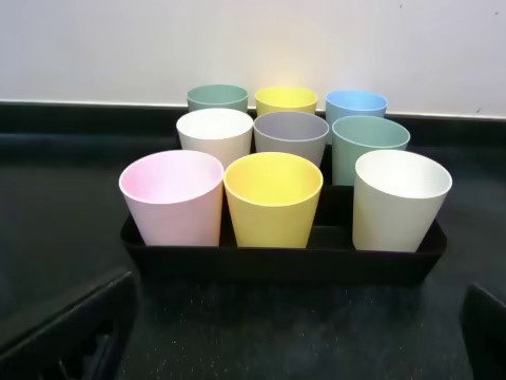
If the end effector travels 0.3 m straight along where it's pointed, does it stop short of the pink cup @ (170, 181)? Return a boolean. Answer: false
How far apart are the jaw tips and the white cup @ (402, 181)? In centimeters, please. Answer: 22.9 cm
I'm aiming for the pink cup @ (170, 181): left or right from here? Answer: left
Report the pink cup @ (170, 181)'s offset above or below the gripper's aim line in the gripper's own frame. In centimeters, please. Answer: 4.8 cm down
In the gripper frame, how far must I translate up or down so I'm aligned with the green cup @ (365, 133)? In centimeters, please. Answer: 3.4 cm down
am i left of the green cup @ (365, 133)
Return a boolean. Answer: true
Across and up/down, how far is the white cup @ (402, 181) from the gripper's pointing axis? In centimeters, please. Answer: 9.2 cm right and 5.0 cm down
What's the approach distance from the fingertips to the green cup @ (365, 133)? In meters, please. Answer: 0.288 m
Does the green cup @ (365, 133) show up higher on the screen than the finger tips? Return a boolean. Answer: true
